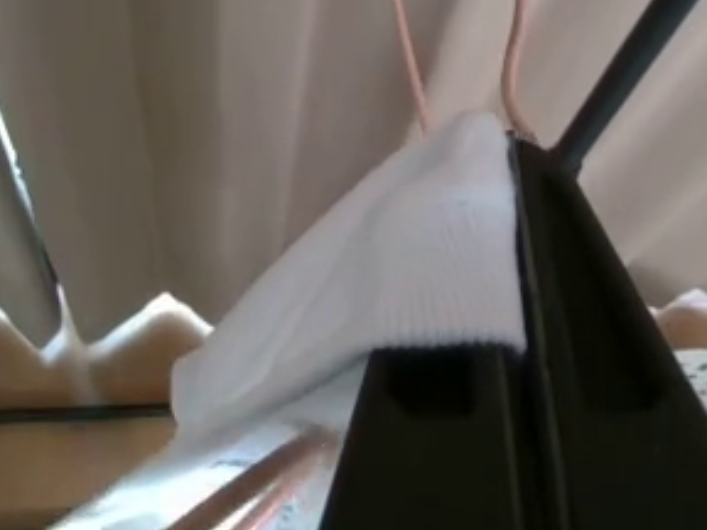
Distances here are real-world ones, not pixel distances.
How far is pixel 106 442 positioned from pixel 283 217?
43.3 centimetres

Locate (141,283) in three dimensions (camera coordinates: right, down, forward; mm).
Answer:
(-296, 23, 1149)

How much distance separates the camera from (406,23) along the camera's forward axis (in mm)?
637

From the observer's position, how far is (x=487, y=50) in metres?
0.654

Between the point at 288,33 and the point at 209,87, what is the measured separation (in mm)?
83

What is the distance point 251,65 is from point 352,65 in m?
0.097

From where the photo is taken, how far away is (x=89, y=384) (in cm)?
121.9

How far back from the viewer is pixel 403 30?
63.1 centimetres

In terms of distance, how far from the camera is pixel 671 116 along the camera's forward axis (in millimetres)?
788

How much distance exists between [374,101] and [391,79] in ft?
0.141

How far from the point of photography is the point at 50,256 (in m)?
0.935

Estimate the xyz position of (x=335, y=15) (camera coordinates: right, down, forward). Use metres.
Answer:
(-0.017, -0.217, 0.679)

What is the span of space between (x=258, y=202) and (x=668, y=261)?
24.56 inches

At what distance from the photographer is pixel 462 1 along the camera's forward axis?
1.935ft

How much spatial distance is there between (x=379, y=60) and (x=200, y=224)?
34.7 cm

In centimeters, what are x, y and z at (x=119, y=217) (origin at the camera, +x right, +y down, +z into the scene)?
(-27.4, -5.8, 95.7)

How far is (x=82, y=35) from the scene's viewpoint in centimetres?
66.2

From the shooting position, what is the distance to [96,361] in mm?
1233
